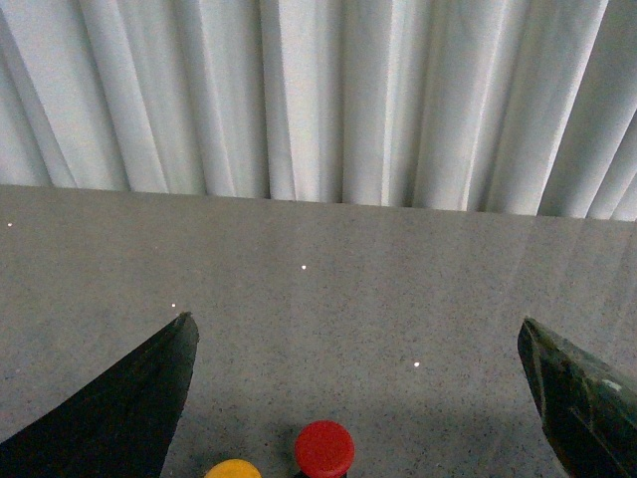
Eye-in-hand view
Find the real distance, not the image one, between the white curtain at <319, 89> and the surface at <556, 29>.
13.1 in.

Depth reading at the surface at <593, 116>?
23.1 in.

Give me the depth of the red button at <323, 447>.
9.6 in.

Order the surface at <389, 143> and the surface at <466, 355> by distance to the camera: which is closest?
The surface at <466, 355>.

is the camera less than 50 in away from the white curtain at <319, 89>
Answer yes or no.
Yes.

For this image, determine the depth of the surface at <586, 151>.
24.2 in.

farther from camera: the surface at <184, 367> than the surface at <556, 29>? Answer yes or no.
No.

